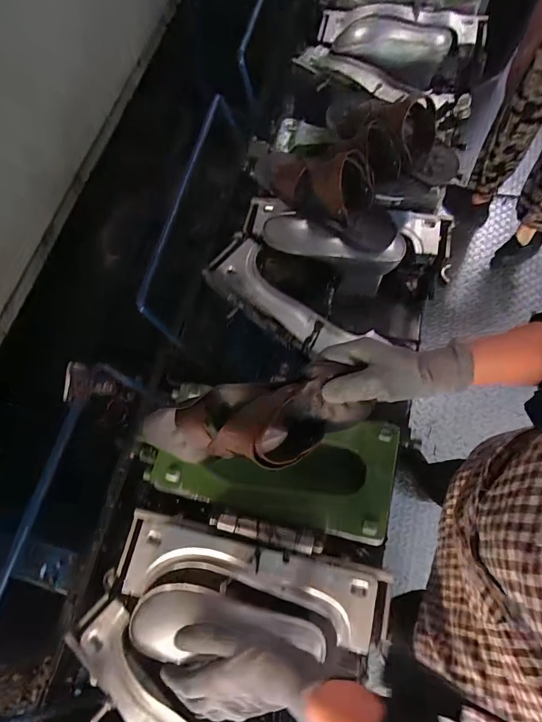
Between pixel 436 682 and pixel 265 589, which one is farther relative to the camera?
pixel 265 589

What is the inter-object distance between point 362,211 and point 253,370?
38.0cm

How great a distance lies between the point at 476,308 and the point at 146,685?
5.641ft

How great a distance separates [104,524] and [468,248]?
1911mm

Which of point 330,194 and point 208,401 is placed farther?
point 330,194

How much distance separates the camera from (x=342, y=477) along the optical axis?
51.4 cm

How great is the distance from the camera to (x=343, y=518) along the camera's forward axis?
481mm

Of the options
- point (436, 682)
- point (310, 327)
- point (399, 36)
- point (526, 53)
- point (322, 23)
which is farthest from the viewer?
point (526, 53)

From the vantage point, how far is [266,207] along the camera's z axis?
2.500ft

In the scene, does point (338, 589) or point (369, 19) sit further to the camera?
point (369, 19)

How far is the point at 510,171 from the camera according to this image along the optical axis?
5.522 ft

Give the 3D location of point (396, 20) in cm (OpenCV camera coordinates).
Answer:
(29.0, -76.7, 97.3)

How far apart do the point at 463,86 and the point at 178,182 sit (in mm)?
1025

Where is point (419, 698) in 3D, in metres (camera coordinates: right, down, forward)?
(0.129, 0.294, 0.276)

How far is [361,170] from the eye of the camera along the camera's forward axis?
2.182 ft

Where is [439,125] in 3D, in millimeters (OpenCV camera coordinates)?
(366, -495, 879)

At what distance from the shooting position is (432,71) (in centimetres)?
104.9

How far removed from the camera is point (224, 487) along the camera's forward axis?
51.6cm

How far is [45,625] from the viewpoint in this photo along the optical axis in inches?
42.15

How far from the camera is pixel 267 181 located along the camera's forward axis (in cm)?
72.4

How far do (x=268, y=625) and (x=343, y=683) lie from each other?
0.141m

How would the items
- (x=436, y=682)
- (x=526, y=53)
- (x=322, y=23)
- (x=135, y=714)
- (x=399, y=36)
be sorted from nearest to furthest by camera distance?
(x=436, y=682)
(x=135, y=714)
(x=399, y=36)
(x=322, y=23)
(x=526, y=53)

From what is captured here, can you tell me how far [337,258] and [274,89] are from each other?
2.139 feet
